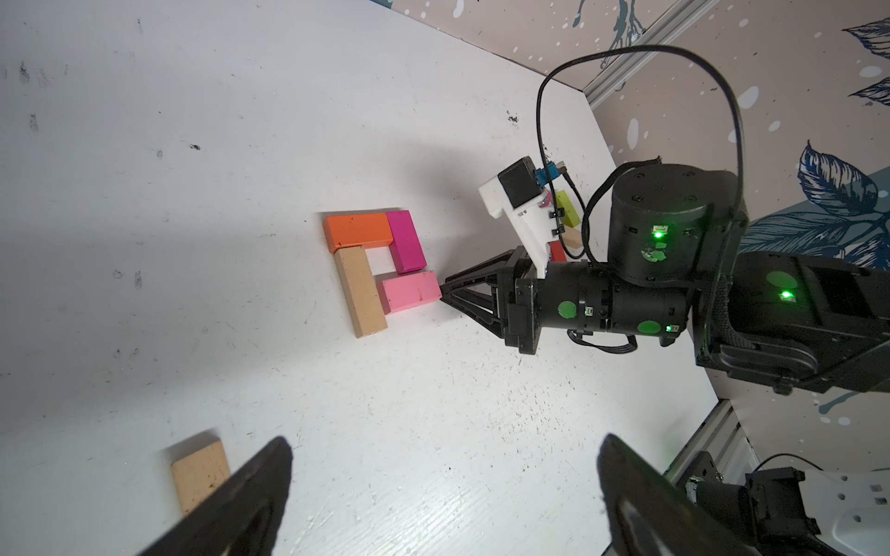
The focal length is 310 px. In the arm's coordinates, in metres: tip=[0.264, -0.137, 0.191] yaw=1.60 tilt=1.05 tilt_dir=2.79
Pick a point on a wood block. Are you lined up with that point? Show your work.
Wood block: pixel (353, 267)
Going straight down, the gripper lands at: (312, 443)
Offset right in the picture ≈ 0.009 m
Offset up in the picture ≈ 0.131 m
Picture right, in the arm's axes = (cos(yaw), sin(yaw)) = (cos(1.60), sin(1.60)) = (-0.029, 1.000)
Picture up, in the arm's axes = (-sin(yaw), cos(yaw)) = (-1.000, -0.029)
Move = offset right * picture right + offset up * picture up = 0.009 * (-0.029, 1.000) + 0.131 * (-1.000, -0.029) = (-0.131, 0.005) m
New position = tip + move = (0.264, -0.137) + (-0.131, 0.005) = (0.133, -0.132) m
Length of the move = sqrt((-0.131)^2 + 0.005^2) = 0.131 m
Lined up (within 0.02 m)? 0.131 >= 0.02, so no
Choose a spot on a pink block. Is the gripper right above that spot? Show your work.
Pink block: pixel (409, 259)
Going straight down, the gripper lands at: (312, 443)
Offset right in the picture ≈ 0.062 m
Offset up in the picture ≈ 0.153 m
Picture right, in the arm's axes = (cos(yaw), sin(yaw)) = (cos(1.60), sin(1.60)) = (-0.029, 1.000)
Picture up, in the arm's axes = (-sin(yaw), cos(yaw)) = (-1.000, -0.029)
Move = offset right * picture right + offset up * picture up = 0.062 * (-0.029, 1.000) + 0.153 * (-1.000, -0.029) = (-0.155, 0.058) m
New position = tip + move = (0.264, -0.137) + (-0.155, 0.058) = (0.109, -0.079) m
Length of the move = sqrt((-0.155)^2 + 0.058^2) = 0.165 m
Lined up (within 0.02 m)? 0.165 >= 0.02, so no
